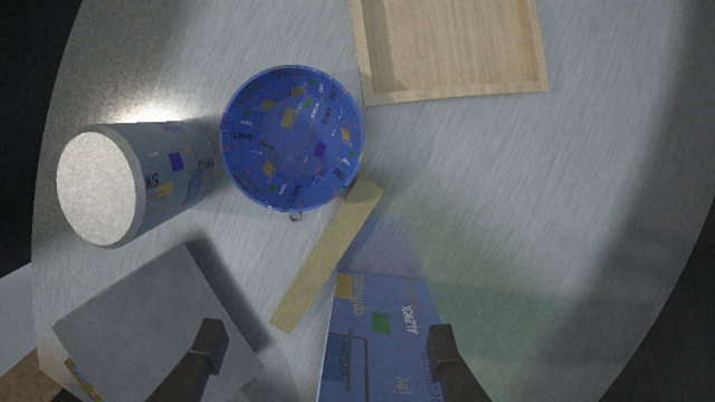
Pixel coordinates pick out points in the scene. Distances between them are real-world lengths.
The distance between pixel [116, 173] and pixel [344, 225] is 6.4 inches.
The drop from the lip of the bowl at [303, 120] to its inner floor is 1.7 inches.
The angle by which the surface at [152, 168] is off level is 90 degrees.
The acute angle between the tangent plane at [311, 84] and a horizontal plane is 66 degrees.
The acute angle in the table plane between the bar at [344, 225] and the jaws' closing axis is 59 degrees.
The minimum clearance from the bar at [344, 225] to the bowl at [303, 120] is 0.6 inches.
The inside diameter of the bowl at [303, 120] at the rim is 3.5 inches.
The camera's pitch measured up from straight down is 13 degrees.
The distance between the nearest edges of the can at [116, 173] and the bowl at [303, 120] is 1.0 inches.
